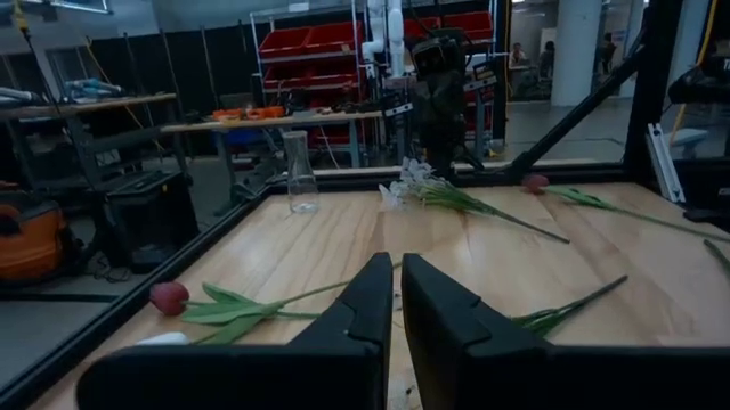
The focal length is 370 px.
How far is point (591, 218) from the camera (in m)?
0.557
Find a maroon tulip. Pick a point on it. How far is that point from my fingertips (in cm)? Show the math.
Where the fingertips would meet: pixel (401, 273), depth: about 11.0 cm
Maroon tulip: pixel (168, 294), depth: about 40.9 cm
Forward = object depth - fingertip depth = 40.9 - 11.0 = 29.9 cm
Right of the fingertips: about -23.2 cm
Down from the fingertips: about 7.7 cm
Distance = sqrt(forward^2 + right^2 + down^2) = sqrt(29.9^2 + (-23.2)^2 + 7.7^2) = 38.6 cm
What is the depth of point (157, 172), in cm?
256.6
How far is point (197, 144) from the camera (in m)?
4.972
